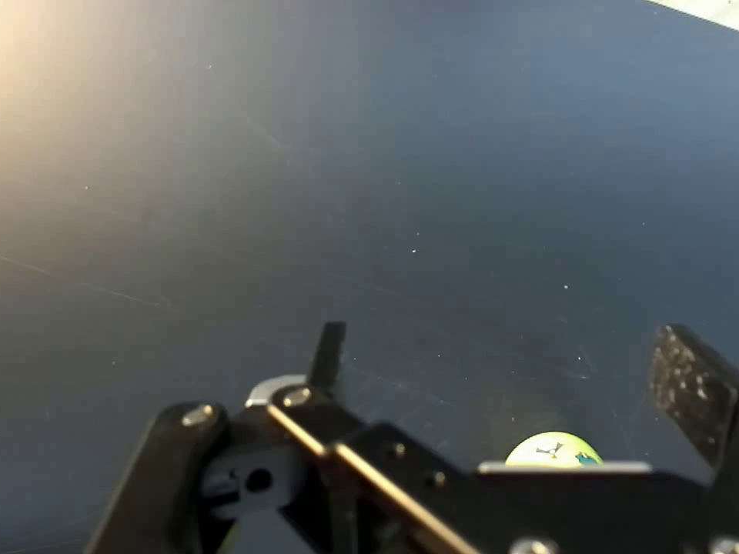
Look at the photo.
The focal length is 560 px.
Work out how far the spot at (445, 83) is from the camera's viewpoint. I need it in cm.
Answer:
roughly 39.6 centimeters
What's the distance between the spot at (565, 273) and the mug seen at (553, 448), in cm?
Answer:
roughly 13.9 centimeters
Pick the farther one: the spot at (450, 413) or the spot at (303, 29).
Answer:
the spot at (450, 413)
what is distance of the spot at (121, 215) to the camera
I need it in cm.
Answer:
roughly 41.3 centimeters
What distance is the mug seen at (553, 448) from the camera at, in cm?
Answer:
roughly 43.9 centimeters
Camera distance of the spot at (565, 273), in cm?
Answer:
roughly 42.6 centimeters
If I'm looking through this camera, how far away is the spot at (735, 68), in cm?
Answer:
roughly 39.7 centimeters
